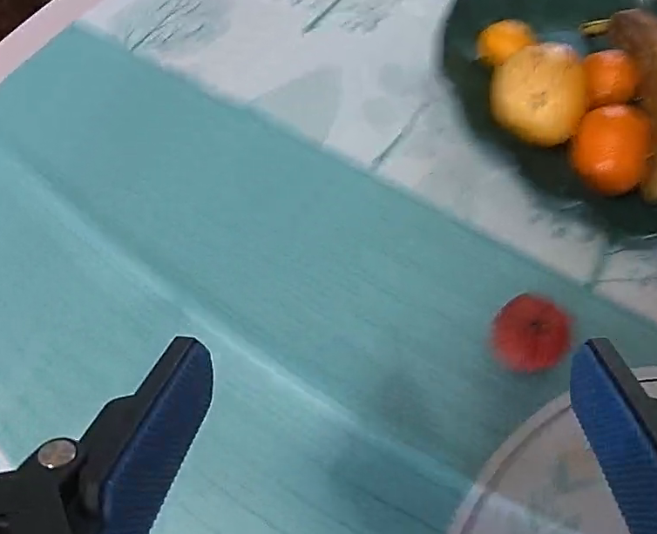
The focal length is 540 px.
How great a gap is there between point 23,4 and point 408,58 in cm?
123.9

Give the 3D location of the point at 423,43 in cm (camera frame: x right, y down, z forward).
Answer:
(6.0, -14.4, 32.3)

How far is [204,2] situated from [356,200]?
0.695ft

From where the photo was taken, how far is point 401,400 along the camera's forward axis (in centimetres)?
22.2

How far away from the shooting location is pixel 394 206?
0.875ft

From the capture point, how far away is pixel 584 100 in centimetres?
24.1

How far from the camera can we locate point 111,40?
1.118 ft

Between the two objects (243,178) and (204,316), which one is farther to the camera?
(243,178)

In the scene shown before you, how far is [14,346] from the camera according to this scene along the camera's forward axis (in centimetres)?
23.7

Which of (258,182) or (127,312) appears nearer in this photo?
(127,312)

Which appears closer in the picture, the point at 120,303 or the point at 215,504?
the point at 215,504

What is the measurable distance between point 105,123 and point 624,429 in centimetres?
31.2

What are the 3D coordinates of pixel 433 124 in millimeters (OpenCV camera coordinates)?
(59, -80, 291)

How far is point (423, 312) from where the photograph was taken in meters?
0.240

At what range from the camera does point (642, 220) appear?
0.779 feet

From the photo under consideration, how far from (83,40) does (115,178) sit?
14.6 cm

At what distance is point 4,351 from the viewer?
0.774ft

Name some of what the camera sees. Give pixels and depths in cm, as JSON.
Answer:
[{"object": "teal cloth", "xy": [179, 190], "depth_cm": 27.6}]
